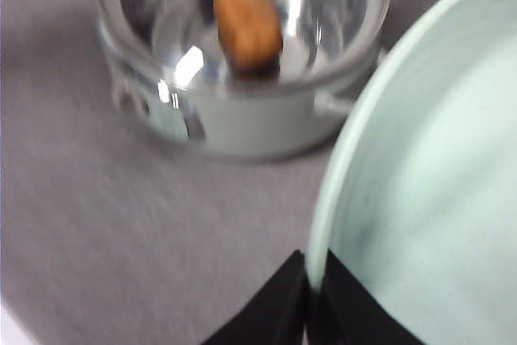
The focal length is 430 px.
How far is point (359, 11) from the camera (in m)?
0.367
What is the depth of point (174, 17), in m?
0.426
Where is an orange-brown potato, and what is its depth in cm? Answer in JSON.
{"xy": [244, 10], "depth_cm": 38.3}
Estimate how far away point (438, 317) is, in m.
0.159
